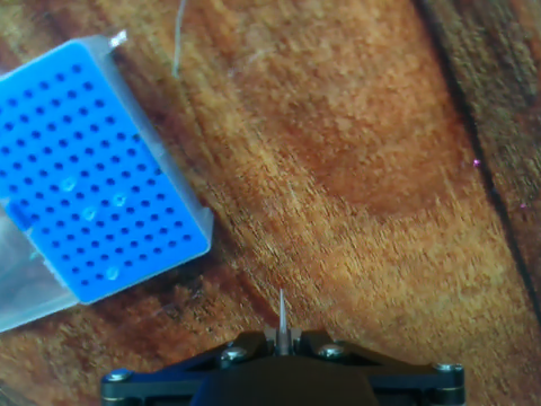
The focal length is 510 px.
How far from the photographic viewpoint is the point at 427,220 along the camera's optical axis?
0.30 meters

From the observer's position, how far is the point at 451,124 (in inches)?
11.02

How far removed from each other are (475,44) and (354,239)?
12.8cm

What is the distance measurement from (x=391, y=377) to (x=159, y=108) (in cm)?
20.3

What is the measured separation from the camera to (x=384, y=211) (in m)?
0.30

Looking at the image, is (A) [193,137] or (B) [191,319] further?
(B) [191,319]

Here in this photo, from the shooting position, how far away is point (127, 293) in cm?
32.5

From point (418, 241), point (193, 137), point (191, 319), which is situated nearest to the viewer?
point (193, 137)

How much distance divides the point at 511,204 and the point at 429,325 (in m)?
0.10

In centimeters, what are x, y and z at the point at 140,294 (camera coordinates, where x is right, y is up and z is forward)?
(-8.2, -5.8, 32.6)

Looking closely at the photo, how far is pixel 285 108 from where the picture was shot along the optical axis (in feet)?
0.91

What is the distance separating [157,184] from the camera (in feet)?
0.85

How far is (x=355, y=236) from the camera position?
309mm

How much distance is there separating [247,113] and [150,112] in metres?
0.05

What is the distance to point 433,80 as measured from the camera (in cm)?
27.0

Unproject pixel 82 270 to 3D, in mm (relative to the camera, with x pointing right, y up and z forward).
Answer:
(-100, -36, 279)

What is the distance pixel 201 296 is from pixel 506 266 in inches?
7.64

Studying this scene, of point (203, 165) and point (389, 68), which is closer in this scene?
point (389, 68)

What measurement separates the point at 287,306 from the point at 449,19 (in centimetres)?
19.3

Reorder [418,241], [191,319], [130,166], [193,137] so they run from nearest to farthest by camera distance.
[130,166] < [193,137] < [418,241] < [191,319]

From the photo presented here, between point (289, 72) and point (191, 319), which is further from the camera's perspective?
point (191, 319)

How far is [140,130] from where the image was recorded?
0.819 ft

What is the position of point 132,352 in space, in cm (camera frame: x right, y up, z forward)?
(-9.1, -9.9, 34.4)
